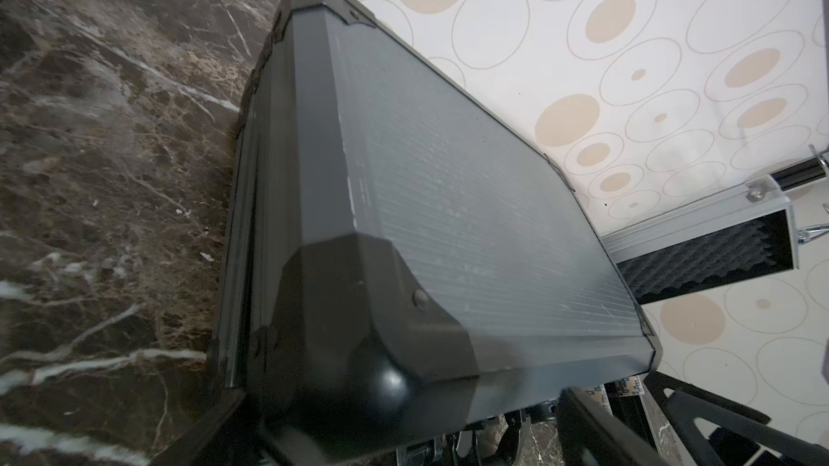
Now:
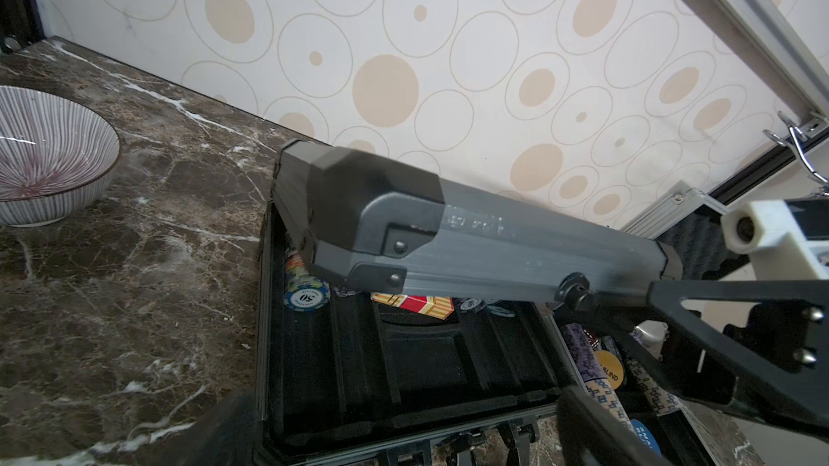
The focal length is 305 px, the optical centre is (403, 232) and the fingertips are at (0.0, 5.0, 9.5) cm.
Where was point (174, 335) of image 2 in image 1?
[89, 219]
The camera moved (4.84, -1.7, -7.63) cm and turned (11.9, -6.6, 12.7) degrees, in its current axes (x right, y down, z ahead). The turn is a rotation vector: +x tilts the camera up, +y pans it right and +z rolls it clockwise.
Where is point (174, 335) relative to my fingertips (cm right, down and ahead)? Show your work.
Same point in image 1: (89, 219)
Lens distortion: small
Without the rotation = (89, 219) rotated by (-11.9, 6.6, -12.7) degrees = (156, 342)
Shift in x = 156 - 174 = -18 px
Pixels from centre = 156 - 403 = -247 px
Depth = (focal length * move right - pixels from centre * move ahead) / shift = (305 * 4.84 - (-247) * (-7.63)) / (-18) = (1476.2 - 1884.61) / (-18) = -408.41 / (-18) = 22.7 cm
Right of the camera: about -17.2 cm
Down from the camera: about 7.2 cm
From the fingertips = (right, down, depth) - fingertips = (-17.2, 7.2, 22.7) - (0.0, 5.0, 9.5) = (-17.2, 2.2, 13.2) cm
Between the fingers? no
